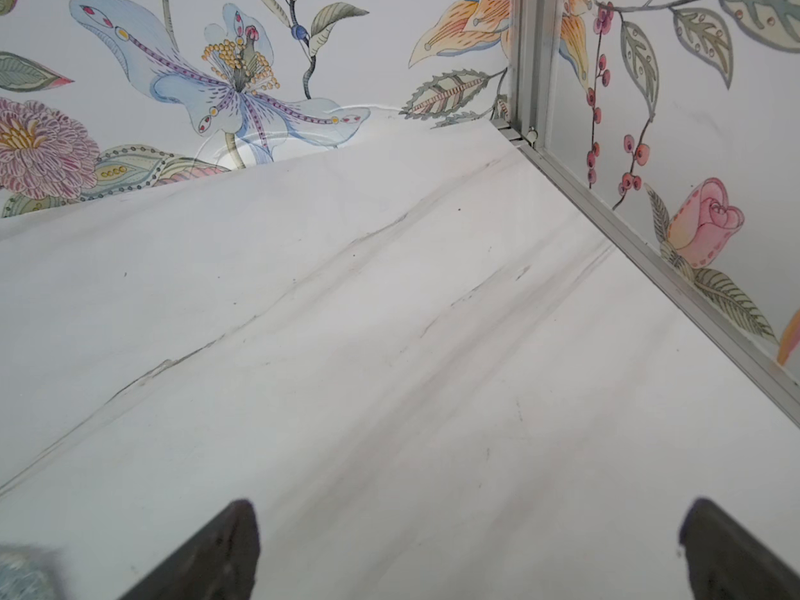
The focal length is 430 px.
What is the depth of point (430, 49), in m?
0.448
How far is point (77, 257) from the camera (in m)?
0.314
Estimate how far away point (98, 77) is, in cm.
37.1
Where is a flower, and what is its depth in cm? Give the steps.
Pixel: (30, 147)
Edge pixels: (27, 196), (36, 101)
Size in the image = √((36 - 27)² + (196 - 101)²) = 95 px
Physical size ≈ 8.1 cm
Distance = focal length × physical size / size in the image = 430 × 8.1 / 95 = 36.7 cm
